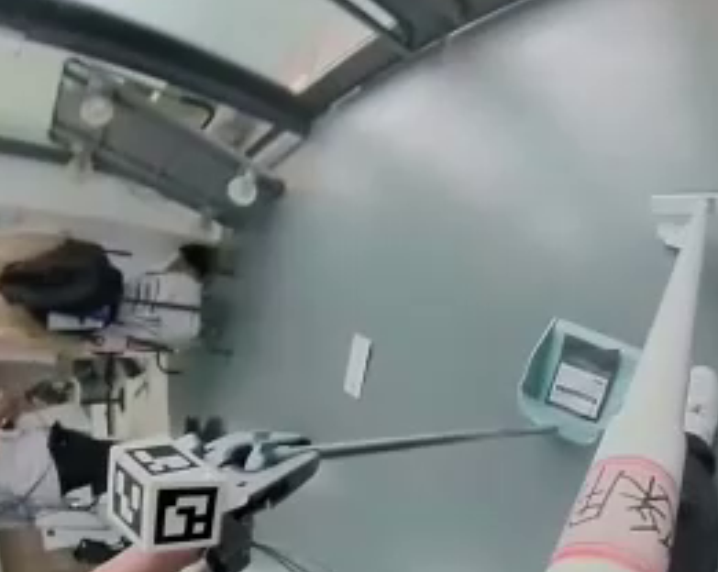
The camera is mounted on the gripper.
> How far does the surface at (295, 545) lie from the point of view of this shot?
68 in
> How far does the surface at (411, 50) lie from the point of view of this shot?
64 in
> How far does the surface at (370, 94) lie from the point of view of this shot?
73 in
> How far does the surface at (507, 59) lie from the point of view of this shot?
51 in
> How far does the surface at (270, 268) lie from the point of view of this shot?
87 in
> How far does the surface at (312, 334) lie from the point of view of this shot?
71 in
